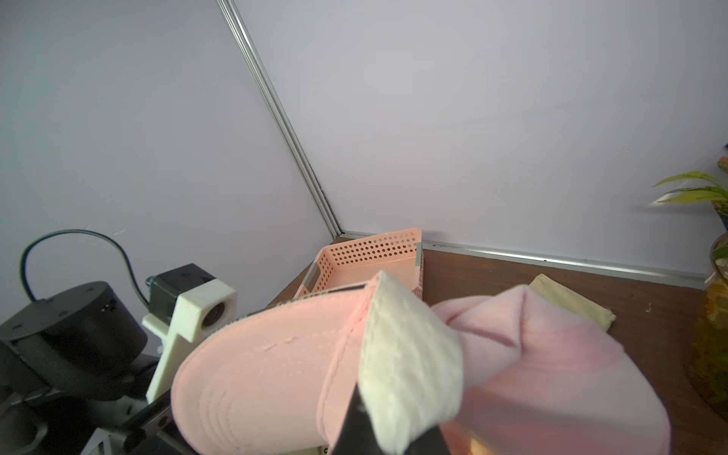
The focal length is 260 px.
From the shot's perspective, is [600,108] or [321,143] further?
[321,143]

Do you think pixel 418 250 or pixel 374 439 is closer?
pixel 374 439

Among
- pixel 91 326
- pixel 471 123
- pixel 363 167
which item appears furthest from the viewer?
pixel 363 167

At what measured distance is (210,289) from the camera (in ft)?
0.612

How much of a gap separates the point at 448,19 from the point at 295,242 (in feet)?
2.160

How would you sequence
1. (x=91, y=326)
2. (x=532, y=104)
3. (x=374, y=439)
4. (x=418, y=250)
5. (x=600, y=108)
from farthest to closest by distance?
(x=418, y=250) > (x=532, y=104) > (x=600, y=108) > (x=91, y=326) > (x=374, y=439)

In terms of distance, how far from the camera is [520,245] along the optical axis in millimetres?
559

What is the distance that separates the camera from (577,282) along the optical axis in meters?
0.477

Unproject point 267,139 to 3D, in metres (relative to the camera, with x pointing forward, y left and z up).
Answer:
(0.716, 0.304, 0.234)

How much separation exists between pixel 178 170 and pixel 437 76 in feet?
1.927

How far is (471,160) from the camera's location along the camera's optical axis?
1.705ft

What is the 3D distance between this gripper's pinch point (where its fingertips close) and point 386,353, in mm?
29

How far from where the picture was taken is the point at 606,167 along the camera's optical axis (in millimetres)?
395

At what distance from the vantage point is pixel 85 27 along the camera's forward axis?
466 mm

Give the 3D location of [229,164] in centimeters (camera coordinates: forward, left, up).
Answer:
(65.2, 37.4, 15.3)

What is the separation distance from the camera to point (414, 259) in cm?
66.2

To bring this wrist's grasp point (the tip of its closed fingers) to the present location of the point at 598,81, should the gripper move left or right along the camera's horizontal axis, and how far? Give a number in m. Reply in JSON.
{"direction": "right", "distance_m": 0.305}

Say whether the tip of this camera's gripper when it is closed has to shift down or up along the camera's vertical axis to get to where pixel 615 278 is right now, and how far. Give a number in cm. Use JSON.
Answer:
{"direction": "down", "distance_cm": 3.3}

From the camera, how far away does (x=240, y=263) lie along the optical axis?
2.259 feet

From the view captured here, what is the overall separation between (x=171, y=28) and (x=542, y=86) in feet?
2.447

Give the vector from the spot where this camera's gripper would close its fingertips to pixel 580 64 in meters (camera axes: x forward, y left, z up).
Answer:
(0.254, -0.281, 0.261)

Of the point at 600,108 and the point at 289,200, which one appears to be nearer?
the point at 600,108

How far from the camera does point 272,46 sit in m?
0.635

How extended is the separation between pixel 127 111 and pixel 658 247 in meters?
0.996

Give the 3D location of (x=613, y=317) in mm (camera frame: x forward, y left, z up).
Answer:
(398, -372, -130)

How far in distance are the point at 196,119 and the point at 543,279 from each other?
0.823 metres

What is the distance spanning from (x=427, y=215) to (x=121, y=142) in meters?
0.678
